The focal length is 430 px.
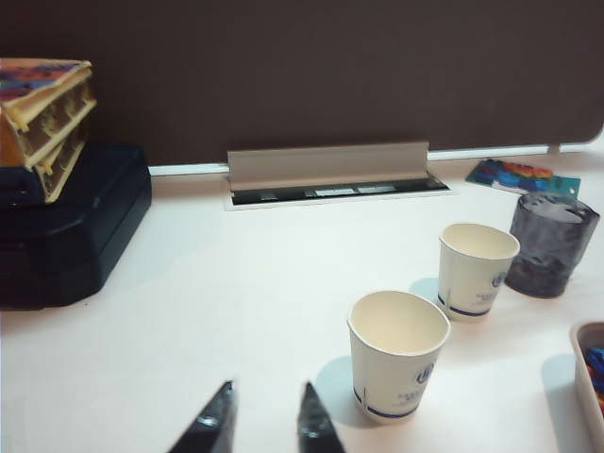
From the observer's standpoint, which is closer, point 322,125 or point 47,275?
point 47,275

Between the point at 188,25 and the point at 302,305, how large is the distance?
1.506 ft

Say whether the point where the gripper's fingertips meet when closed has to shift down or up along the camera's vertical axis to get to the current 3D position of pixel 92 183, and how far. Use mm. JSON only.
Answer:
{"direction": "up", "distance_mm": 90}

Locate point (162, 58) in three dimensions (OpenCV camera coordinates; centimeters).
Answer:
(-22.5, -25.9, 65.8)

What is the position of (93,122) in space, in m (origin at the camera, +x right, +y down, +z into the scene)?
(-0.344, -0.168, 0.685)

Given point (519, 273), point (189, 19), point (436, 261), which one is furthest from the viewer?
point (189, 19)

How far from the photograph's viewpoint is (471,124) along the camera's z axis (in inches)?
33.06

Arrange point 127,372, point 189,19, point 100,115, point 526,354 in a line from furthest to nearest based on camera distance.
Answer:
point 100,115 → point 189,19 → point 526,354 → point 127,372

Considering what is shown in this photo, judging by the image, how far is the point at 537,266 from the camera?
1.549ft

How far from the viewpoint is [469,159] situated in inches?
34.79

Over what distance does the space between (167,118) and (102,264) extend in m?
0.32

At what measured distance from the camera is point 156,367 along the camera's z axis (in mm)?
385

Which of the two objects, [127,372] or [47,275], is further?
[47,275]

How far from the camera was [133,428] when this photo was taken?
0.33 metres

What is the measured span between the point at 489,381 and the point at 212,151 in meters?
0.56

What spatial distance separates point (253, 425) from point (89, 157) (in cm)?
43.0

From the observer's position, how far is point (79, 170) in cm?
53.9

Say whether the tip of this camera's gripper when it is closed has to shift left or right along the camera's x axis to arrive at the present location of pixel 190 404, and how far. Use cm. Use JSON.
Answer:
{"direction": "left", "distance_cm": 8.9}

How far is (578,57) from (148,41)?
2.526 ft

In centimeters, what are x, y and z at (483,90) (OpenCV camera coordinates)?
(32.5, -25.8, 80.7)

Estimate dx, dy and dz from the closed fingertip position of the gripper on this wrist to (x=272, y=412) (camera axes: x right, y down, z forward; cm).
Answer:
(-2.1, 11.2, 25.3)

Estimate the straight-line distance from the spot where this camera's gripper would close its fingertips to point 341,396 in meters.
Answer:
0.29

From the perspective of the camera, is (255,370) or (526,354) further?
(526,354)

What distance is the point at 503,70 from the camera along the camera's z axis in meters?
0.80

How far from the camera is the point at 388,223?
635mm

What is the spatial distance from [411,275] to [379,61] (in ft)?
1.33

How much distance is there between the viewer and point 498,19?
744mm
